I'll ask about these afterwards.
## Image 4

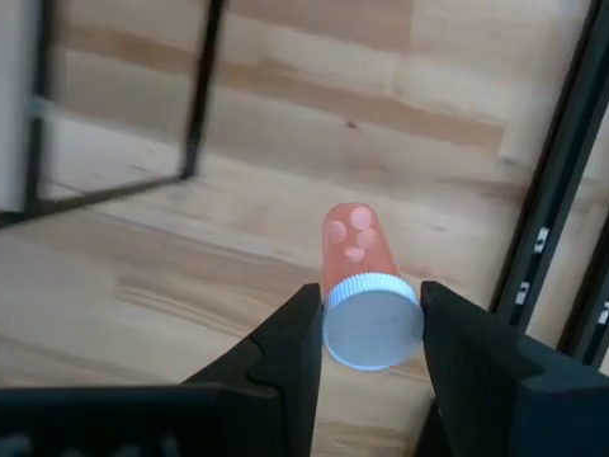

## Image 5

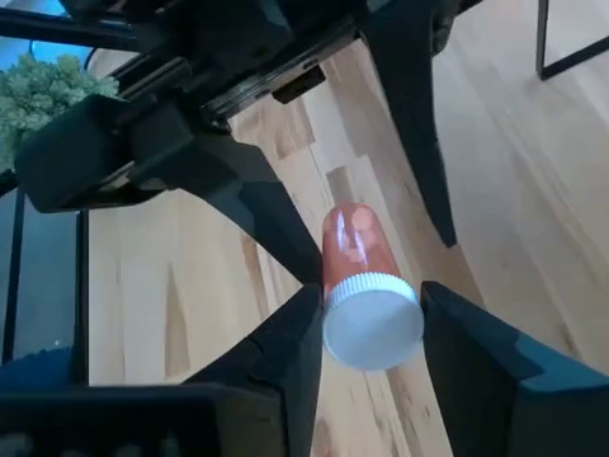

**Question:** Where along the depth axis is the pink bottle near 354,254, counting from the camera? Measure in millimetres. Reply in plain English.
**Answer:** I'd say 116 millimeters.

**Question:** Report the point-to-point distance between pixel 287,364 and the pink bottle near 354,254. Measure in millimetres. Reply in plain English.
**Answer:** It's about 56 millimeters.

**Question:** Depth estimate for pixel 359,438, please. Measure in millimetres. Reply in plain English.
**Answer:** Its depth is about 301 millimeters.

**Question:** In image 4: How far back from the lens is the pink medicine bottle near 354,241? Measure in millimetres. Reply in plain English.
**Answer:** Approximately 126 millimeters.

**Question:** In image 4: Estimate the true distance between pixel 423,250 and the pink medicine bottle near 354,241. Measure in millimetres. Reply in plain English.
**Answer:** Estimated: 164 millimeters.

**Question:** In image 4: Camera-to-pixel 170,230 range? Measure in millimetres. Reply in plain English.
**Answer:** Its depth is about 291 millimeters.

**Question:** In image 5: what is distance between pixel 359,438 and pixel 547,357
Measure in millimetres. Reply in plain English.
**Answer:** About 274 millimeters apart.

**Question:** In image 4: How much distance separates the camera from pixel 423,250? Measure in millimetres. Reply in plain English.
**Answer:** Looks like 276 millimeters.

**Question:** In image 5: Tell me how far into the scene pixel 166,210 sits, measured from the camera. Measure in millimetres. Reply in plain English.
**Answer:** The depth is 472 millimeters.

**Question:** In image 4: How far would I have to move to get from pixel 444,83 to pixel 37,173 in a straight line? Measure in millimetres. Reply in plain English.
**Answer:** It's about 279 millimeters.

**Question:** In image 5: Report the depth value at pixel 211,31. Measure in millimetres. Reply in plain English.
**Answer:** About 125 millimeters from the camera.

